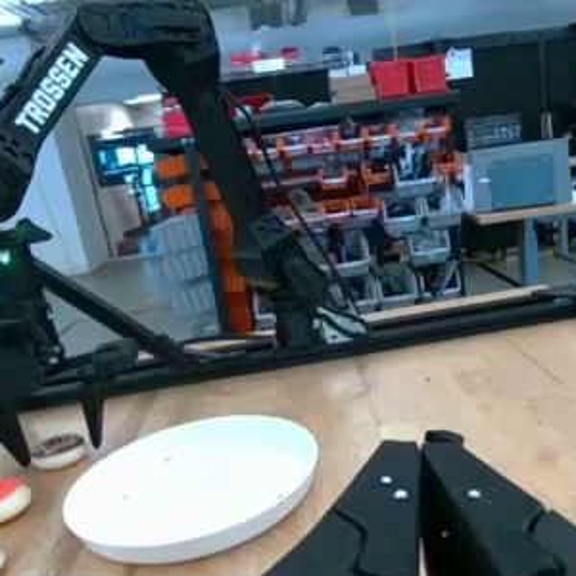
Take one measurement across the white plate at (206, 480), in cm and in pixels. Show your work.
Physical size ≈ 18.2 cm
Opposite edges: (67, 524), (316, 457)
Apparent size = √((316 - 67)² + (524 - 457)²) = 258 px
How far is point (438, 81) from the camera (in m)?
2.018
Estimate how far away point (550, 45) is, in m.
3.451
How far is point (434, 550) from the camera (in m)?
0.088
